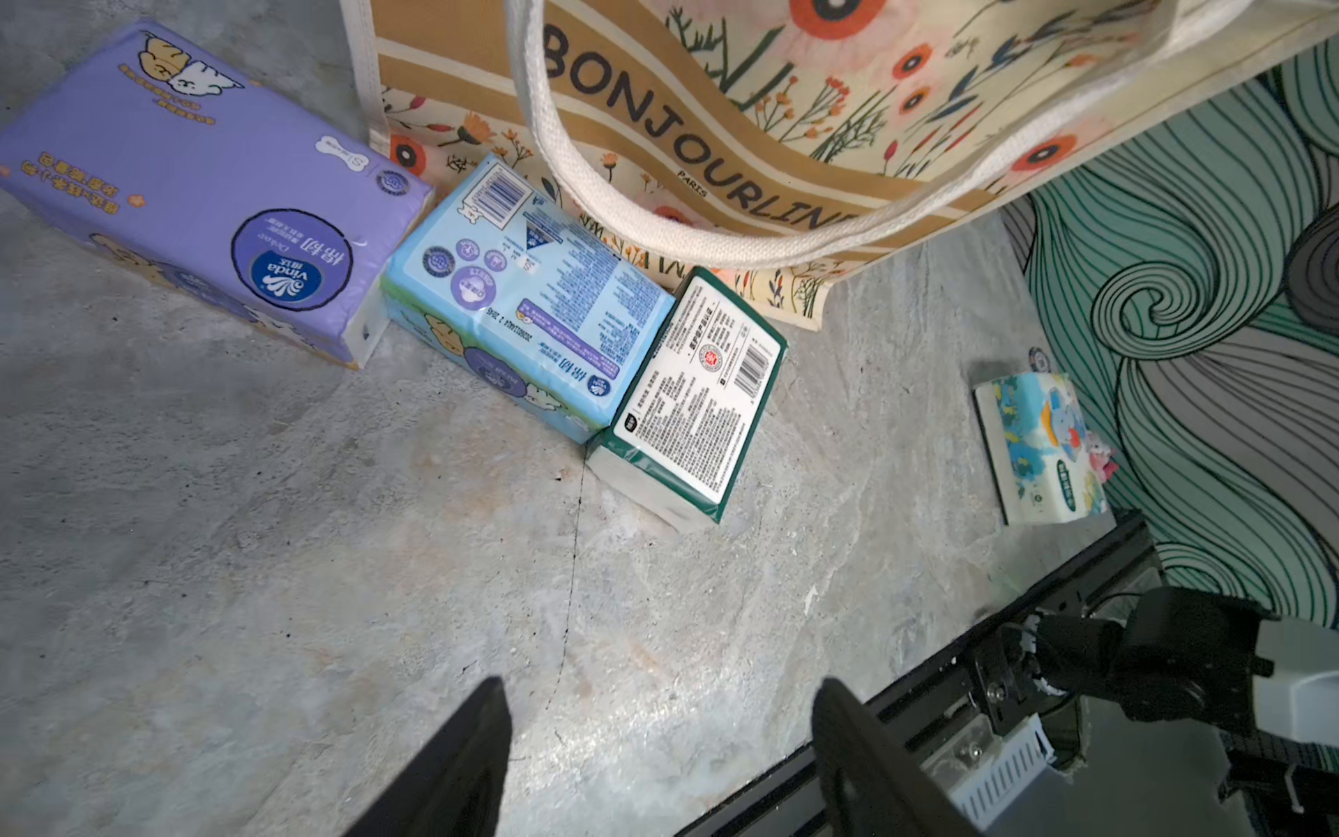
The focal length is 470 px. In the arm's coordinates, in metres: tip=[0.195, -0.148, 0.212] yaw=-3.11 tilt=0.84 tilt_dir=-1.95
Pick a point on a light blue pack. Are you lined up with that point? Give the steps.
Light blue pack: at (509, 289)
Going straight down, the gripper lands at: (515, 614)
Gap right in the image ≈ -0.025 m
Gap up in the image ≈ 0.162 m
Image right, in the arm's axes = (cos(yaw), sin(yaw)) = (cos(-3.11), sin(-3.11)) = (-1.000, -0.032)
Image up, in the arm's axes = (-sin(yaw), cos(yaw)) = (0.032, -1.000)
Move = gap right * image right + gap up * image up = -0.025 * (-1.000, -0.032) + 0.162 * (0.032, -1.000) = (0.030, -0.161) m
New position = tip + move = (0.195, -0.148) + (0.030, -0.161) = (0.225, -0.309) m
Distance to move = sqrt(0.030^2 + (-0.161)^2) = 0.164 m
Lined up (within 0.02 m)? 0.164 >= 0.02, so no
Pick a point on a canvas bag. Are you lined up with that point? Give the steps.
Canvas bag: at (764, 141)
Going straight down, the gripper lands at: (515, 614)
Gap right in the image ≈ 0.079 m
Gap up in the image ≈ 0.212 m
Image right, in the arm's axes = (cos(yaw), sin(yaw)) = (cos(-3.11), sin(-3.11)) = (-1.000, -0.032)
Image up, in the arm's axes = (-sin(yaw), cos(yaw)) = (0.032, -1.000)
Move = gap right * image right + gap up * image up = 0.079 * (-1.000, -0.032) + 0.212 * (0.032, -1.000) = (-0.072, -0.215) m
New position = tip + move = (0.195, -0.148) + (-0.072, -0.215) = (0.123, -0.363) m
Distance to move = sqrt((-0.072)^2 + (-0.215)^2) = 0.227 m
Lined up (within 0.02 m)? 0.227 >= 0.02, so no
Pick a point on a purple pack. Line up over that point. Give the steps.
Purple pack: at (169, 161)
Going straight down, the gripper lands at: (515, 614)
Gap right in the image ≈ -0.173 m
Gap up in the image ≈ 0.187 m
Image right, in the arm's axes = (cos(yaw), sin(yaw)) = (cos(-3.11), sin(-3.11)) = (-1.000, -0.032)
Image up, in the arm's axes = (-sin(yaw), cos(yaw)) = (0.032, -1.000)
Move = gap right * image right + gap up * image up = -0.173 * (-1.000, -0.032) + 0.187 * (0.032, -1.000) = (0.179, -0.181) m
New position = tip + move = (0.195, -0.148) + (0.179, -0.181) = (0.374, -0.329) m
Distance to move = sqrt(0.179^2 + (-0.181)^2) = 0.255 m
Lined up already (within 0.02 m)? 0.255 >= 0.02, so no
